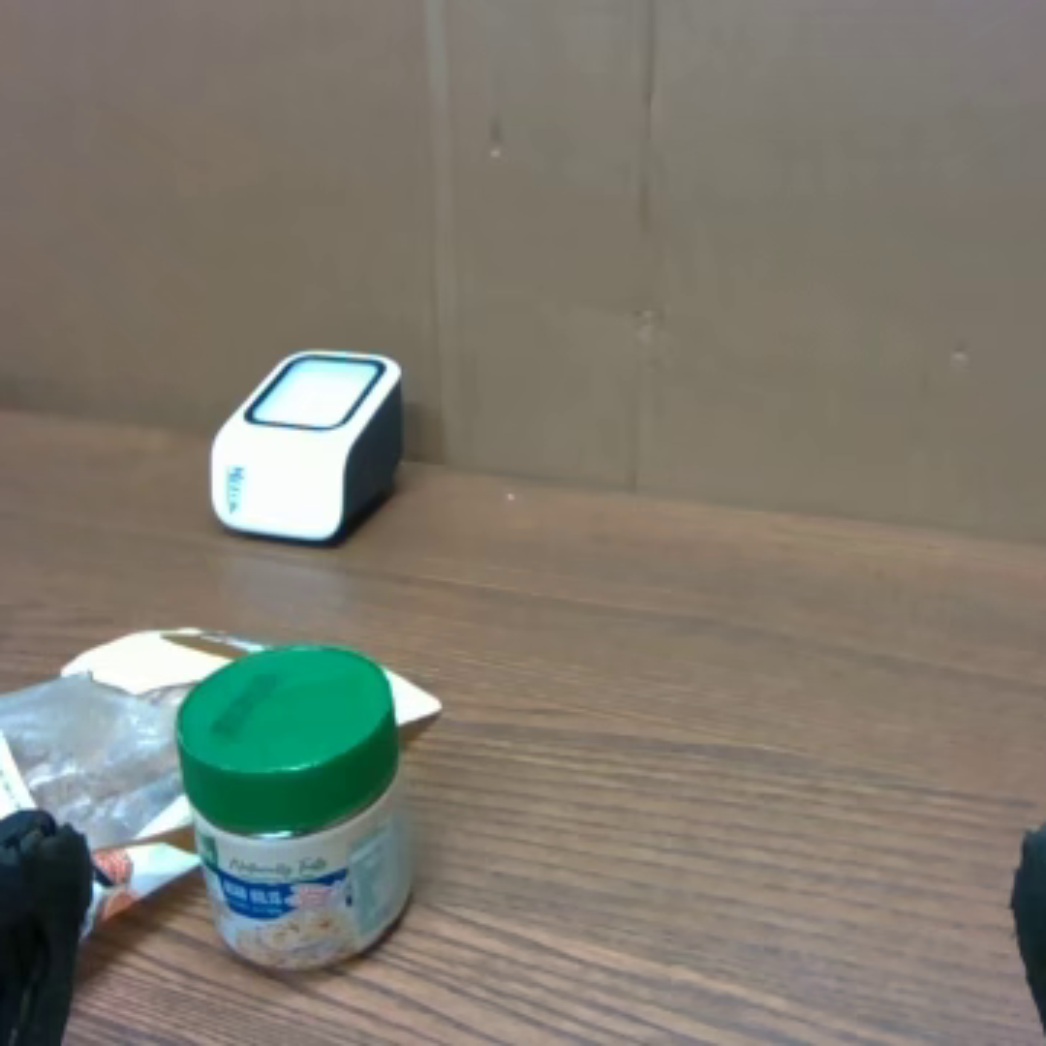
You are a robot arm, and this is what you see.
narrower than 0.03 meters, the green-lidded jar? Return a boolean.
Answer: False
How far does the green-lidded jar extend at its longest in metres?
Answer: 0.100 meters.
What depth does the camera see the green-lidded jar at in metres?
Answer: 0.274 meters.
